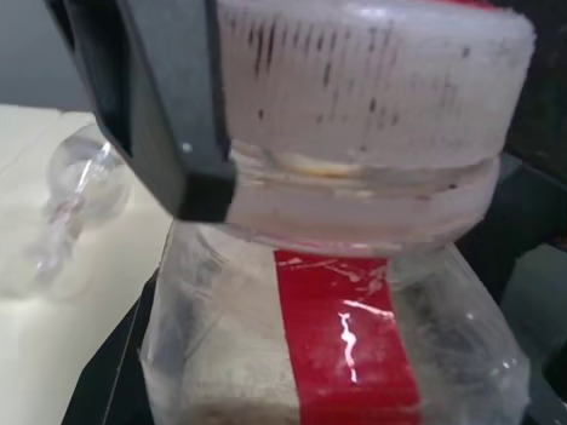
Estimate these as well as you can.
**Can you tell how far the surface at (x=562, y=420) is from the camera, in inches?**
It's about 2.5 inches away.

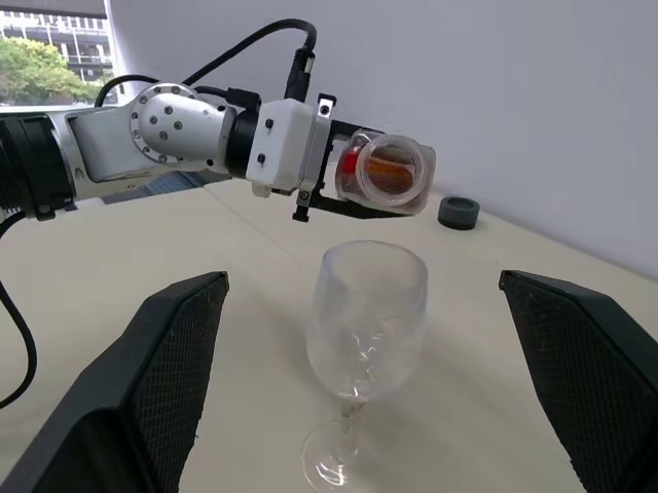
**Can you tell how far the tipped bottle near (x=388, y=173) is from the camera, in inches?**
It's about 9.3 inches away.

